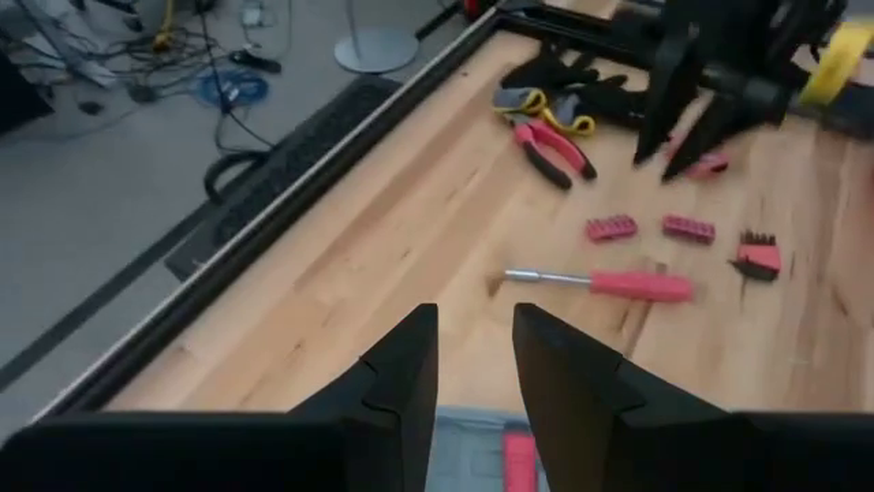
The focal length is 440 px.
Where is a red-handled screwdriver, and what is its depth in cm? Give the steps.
Pixel: (600, 284)
Edges: (505, 270), (692, 291)
Size in pixels = √((692 − 505)² + (291 − 270)²) = 188 px
Real size ≈ 17.0 cm
Distance = focal length × real size ÷ size in pixels = 440 × 17.0 ÷ 188 = 39.8 cm
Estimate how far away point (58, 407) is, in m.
0.359
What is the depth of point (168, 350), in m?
0.403
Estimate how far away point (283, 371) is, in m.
0.388
